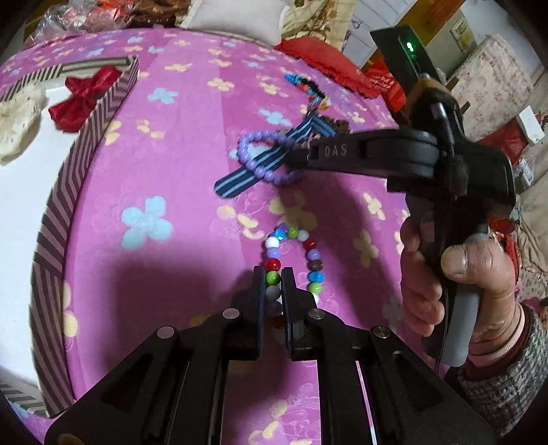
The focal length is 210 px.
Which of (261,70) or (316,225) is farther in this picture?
(261,70)

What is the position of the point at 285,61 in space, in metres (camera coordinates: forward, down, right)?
(0.444, -0.440, 0.039)

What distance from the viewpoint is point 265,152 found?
0.192 meters

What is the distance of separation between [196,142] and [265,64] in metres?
0.339

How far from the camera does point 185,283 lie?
11.5 centimetres

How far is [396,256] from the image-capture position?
0.703ft

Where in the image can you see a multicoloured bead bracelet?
(310, 245)

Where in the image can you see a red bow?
[82,99]

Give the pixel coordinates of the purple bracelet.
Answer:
(244, 152)

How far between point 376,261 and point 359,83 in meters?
0.658

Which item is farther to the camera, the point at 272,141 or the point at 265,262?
the point at 272,141

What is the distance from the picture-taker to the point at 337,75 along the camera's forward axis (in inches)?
21.03

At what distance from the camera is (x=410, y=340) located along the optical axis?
16.1cm

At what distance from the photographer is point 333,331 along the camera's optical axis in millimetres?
63

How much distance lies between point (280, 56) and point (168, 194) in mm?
562

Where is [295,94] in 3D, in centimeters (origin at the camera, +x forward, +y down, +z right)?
(32.2, -23.1, 4.4)

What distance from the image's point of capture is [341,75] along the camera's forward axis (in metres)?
0.540

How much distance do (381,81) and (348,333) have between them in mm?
1397

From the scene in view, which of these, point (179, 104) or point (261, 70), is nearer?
point (179, 104)

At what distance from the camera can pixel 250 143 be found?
20.0 centimetres
